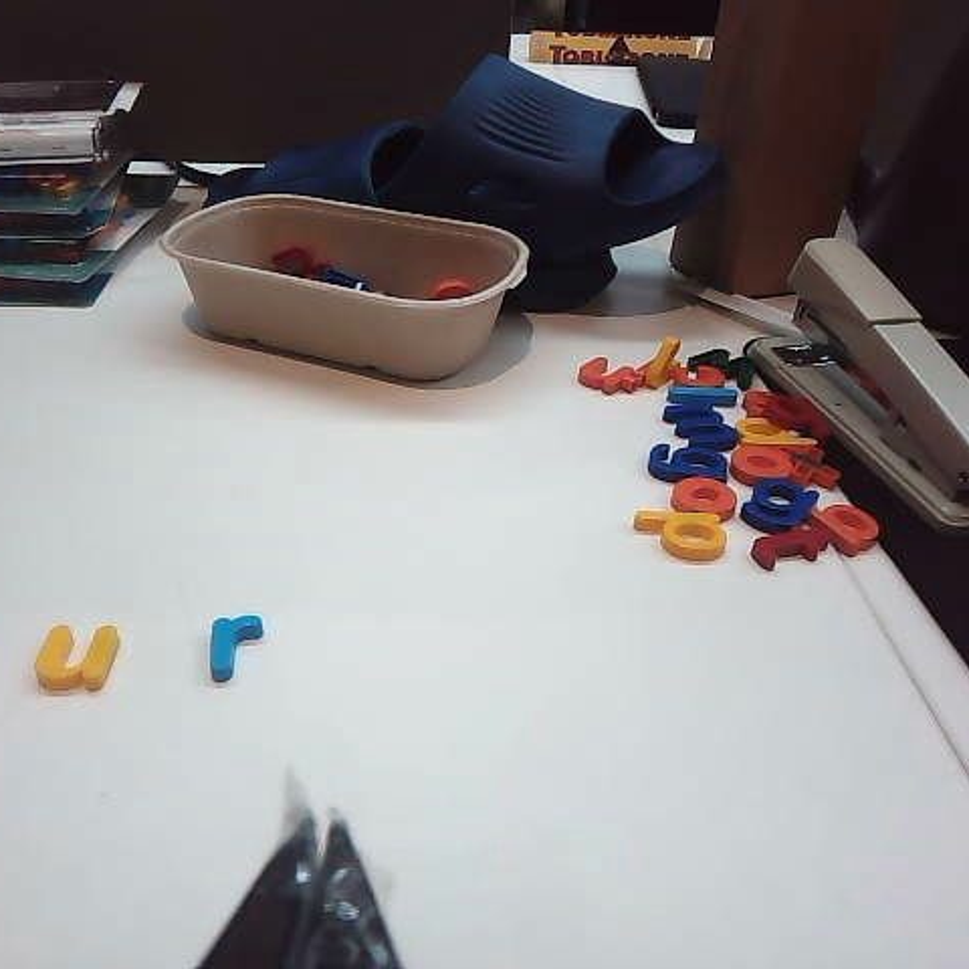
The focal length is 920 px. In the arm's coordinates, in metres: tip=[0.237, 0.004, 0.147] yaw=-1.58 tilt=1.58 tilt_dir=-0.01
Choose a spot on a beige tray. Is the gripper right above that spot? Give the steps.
Beige tray: at (354, 303)
Spot straight below the gripper: below the picture
Offset right in the picture ≈ -0.020 m
Offset up in the picture ≈ 0.347 m
Picture right, in the arm's axes = (cos(yaw), sin(yaw)) = (cos(-1.58), sin(-1.58)) = (-0.009, -1.000)
Picture up, in the arm's axes = (-sin(yaw), cos(yaw)) = (1.000, -0.009)
Move = offset right × picture right + offset up × picture up = -0.020 × (-0.009, -1.000) + 0.347 × (1.000, -0.009) = (0.347, 0.017) m
New position = tip + move = (0.237, 0.004) + (0.347, 0.017) = (0.584, 0.021) m
Distance to move = √(0.347² + 0.017²) = 0.347 m
Lined up (within 0.02 m)? 0.347 ≥ 0.02, so no
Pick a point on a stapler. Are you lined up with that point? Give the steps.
Stapler: at (907, 386)
Spot straight below the gripper: below the picture
Offset right in the picture ≈ 0.208 m
Offset up in the picture ≈ 0.281 m
Picture right, in the arm's axes = (cos(yaw), sin(yaw)) = (cos(-1.58), sin(-1.58)) = (-0.009, -1.000)
Picture up, in the arm's axes = (-sin(yaw), cos(yaw)) = (1.000, -0.009)
Move = offset right × picture right + offset up × picture up = 0.208 × (-0.009, -1.000) + 0.281 × (1.000, -0.009) = (0.279, -0.211) m
New position = tip + move = (0.237, 0.004) + (0.279, -0.211) = (0.516, -0.207) m
Distance to move = √(0.279² + (-0.211)²) = 0.350 m
Lined up (within 0.02 m)? 0.350 ≥ 0.02, so no
